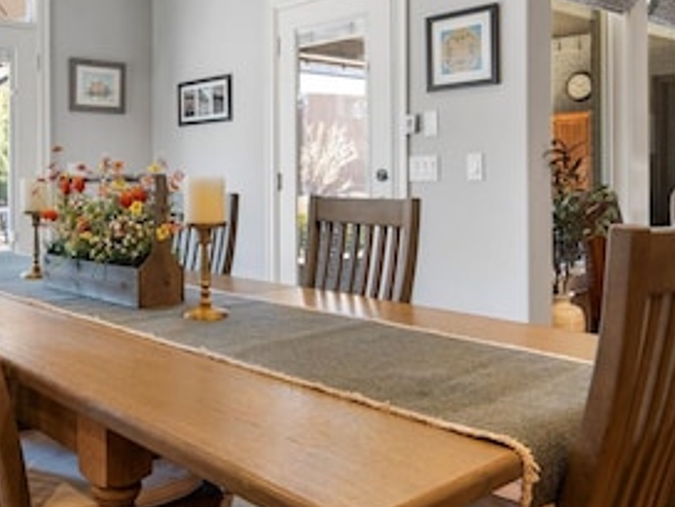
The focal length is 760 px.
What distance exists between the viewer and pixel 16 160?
4.36 m

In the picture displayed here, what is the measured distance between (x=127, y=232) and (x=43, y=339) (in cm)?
49

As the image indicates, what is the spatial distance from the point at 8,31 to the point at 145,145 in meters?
1.21

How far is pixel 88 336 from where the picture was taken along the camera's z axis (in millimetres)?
1507

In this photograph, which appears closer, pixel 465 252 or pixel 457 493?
pixel 457 493

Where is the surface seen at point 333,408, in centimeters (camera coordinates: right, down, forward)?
(-1, 22, 113)

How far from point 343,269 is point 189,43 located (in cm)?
298

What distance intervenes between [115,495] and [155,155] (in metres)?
4.17

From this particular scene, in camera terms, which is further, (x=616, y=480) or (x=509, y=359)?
(x=509, y=359)

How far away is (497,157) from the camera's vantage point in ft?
11.2

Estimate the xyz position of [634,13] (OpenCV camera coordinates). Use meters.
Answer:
(1.69, -1.42, 4.74)

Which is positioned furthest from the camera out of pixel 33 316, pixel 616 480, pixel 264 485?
pixel 33 316

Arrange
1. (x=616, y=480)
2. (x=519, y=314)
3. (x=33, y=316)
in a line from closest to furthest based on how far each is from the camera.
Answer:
(x=616, y=480) < (x=33, y=316) < (x=519, y=314)

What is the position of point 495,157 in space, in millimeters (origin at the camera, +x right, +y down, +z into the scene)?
(648, -424, 3436)

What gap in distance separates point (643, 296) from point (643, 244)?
0.21 ft

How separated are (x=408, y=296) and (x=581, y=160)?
3085 mm

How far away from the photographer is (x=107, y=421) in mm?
1070

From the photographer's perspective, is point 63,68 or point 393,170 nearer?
point 393,170

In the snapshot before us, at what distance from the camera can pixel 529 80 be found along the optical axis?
10.8 ft

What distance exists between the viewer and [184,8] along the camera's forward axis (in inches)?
189

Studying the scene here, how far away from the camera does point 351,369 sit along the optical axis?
53.0 inches

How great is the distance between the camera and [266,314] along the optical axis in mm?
1800

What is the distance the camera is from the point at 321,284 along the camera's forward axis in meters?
2.39
